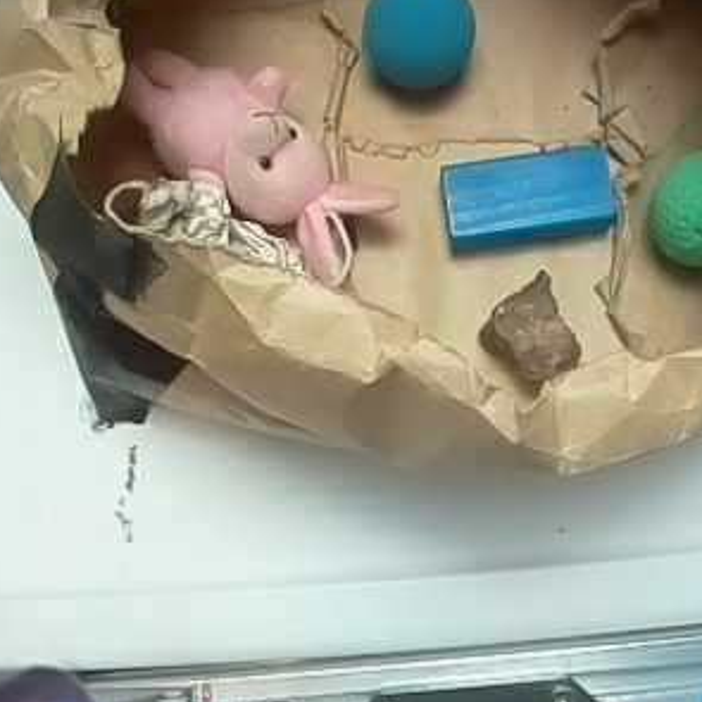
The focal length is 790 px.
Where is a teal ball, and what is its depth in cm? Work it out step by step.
Position in the image: (422, 29)
Opposite edges: (362, 30), (474, 30)
Size in the image = 474 - 362 = 112 px
True size ≈ 4.1 cm
Distance = focal length × true size / size in the image = 790 × 4.1 / 112 = 28.9 cm
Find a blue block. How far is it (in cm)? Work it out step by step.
Position in the image: (529, 196)
Opposite edges: (446, 210), (611, 186)
Size in the image = √((611 - 446)² + (210 - 186)²) = 167 px
True size ≈ 6.1 cm
Distance = focal length × true size / size in the image = 790 × 6.1 / 167 = 28.9 cm
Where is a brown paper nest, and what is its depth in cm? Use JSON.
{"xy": [372, 372], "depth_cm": 18.9}
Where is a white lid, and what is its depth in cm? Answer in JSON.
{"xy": [446, 538], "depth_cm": 28.9}
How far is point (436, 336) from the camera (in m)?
0.293
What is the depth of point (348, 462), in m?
0.291
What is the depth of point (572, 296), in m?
0.294
